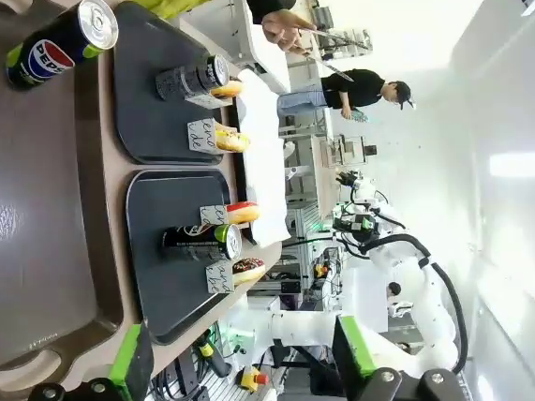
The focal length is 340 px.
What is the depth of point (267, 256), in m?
0.969
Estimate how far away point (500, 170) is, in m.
2.153
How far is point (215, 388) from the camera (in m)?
0.938
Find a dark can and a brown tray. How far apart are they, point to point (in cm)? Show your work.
Dark can: at (201, 243), depth ~ 47.0 cm
Brown tray: at (28, 285), depth ~ 28.0 cm
Offset in the image plane ~ 15.4 cm
Depth offset = 47.0 - 28.0 = 19.0 cm
Distance = sqrt(offset in the image plane**2 + depth offset**2) = sqrt(15.4**2 + 19.0**2) = 24.5 cm
